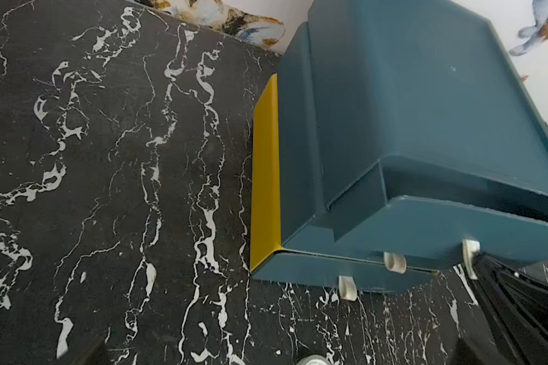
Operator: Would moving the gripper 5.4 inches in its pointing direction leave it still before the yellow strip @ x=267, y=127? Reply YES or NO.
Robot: YES
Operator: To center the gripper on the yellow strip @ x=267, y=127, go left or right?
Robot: left
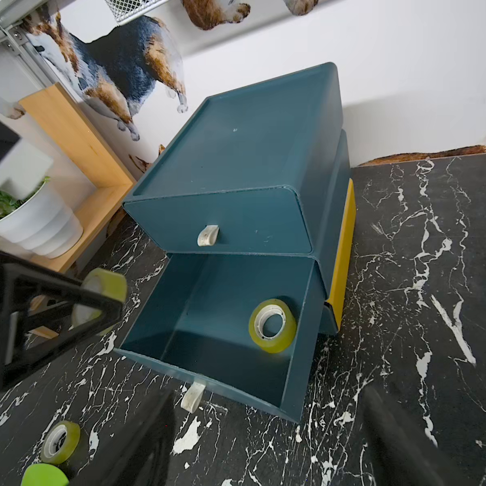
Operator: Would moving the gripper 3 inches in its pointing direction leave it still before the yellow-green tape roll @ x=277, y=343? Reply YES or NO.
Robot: YES
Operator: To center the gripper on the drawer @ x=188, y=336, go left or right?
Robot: left
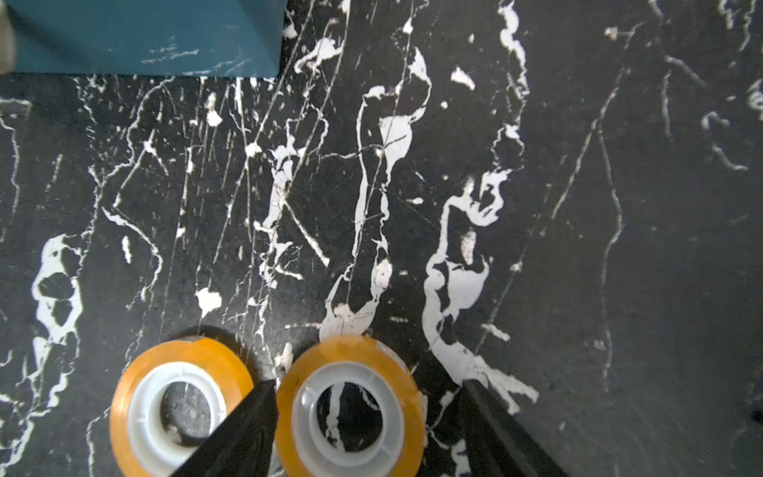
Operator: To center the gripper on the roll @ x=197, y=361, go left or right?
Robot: left
